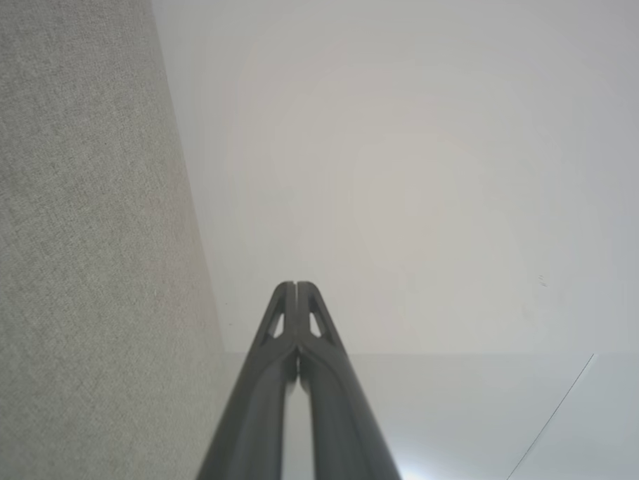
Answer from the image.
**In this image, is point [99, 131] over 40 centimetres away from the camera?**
No

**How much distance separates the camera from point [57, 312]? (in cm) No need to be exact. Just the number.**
16

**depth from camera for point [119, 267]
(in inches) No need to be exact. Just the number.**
9

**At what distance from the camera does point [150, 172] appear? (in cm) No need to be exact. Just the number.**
27

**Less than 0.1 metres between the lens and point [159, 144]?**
No

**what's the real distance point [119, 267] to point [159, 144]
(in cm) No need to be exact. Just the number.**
12

